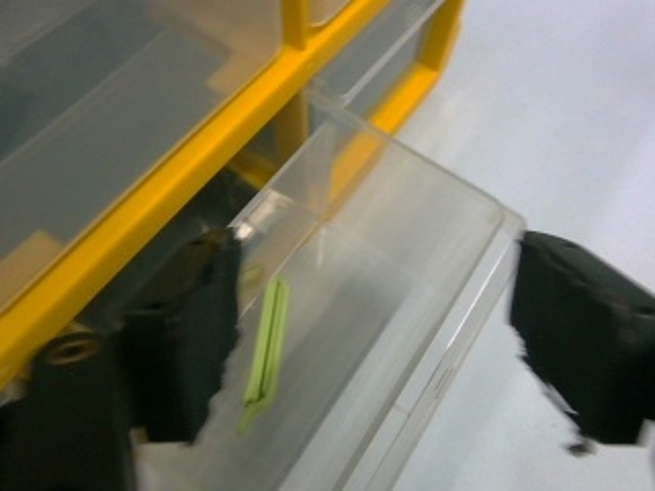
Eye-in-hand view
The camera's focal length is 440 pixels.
The estimated depth of the spot at <332, 168> from the camera is 18 cm.
In the real scene, the spot at <246, 320> and the thin green strip at <267, 354> are separated by 4 cm, point to point.
Of the spot at <653, 269> and the thin green strip at <267, 354>, the more remote from the camera is the spot at <653, 269>.
The depth of the spot at <17, 285> is 10 cm.
